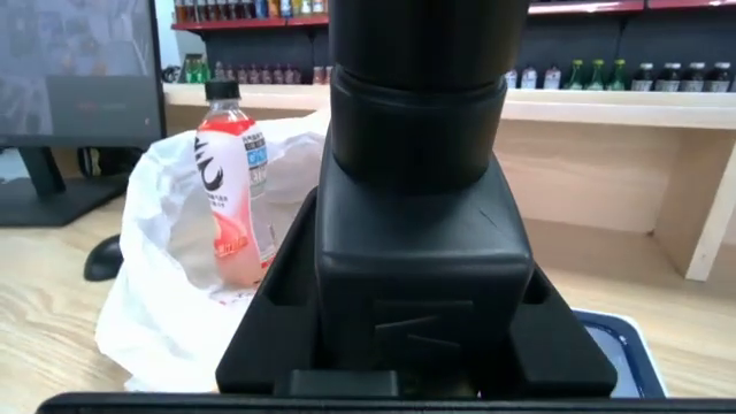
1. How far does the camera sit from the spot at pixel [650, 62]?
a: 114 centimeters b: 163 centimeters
b
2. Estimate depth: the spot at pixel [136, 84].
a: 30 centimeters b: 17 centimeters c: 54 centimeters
c
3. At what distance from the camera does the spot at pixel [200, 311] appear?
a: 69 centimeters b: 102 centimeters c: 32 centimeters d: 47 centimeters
c
